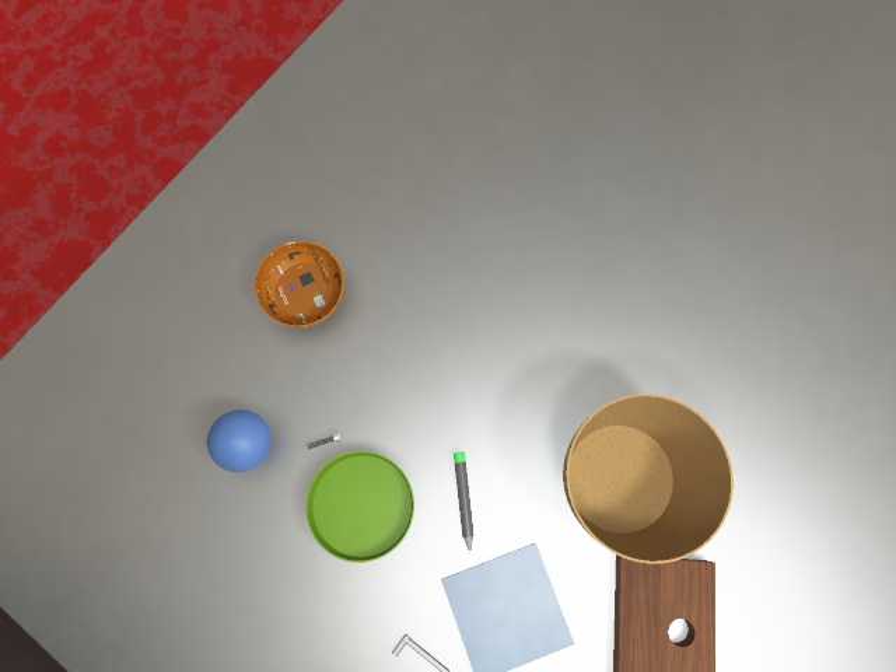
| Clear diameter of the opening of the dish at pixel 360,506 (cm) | 9 centimetres |
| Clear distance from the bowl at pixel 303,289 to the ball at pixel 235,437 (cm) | 9 centimetres |
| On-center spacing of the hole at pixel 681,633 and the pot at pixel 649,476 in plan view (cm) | 14 centimetres |
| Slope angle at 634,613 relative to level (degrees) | 0 deg |
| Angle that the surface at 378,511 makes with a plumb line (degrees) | 90 deg |
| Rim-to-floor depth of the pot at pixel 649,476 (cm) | 10 centimetres |
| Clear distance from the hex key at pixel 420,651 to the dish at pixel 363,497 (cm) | 7 centimetres |
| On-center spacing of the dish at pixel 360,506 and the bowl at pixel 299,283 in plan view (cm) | 21 centimetres |
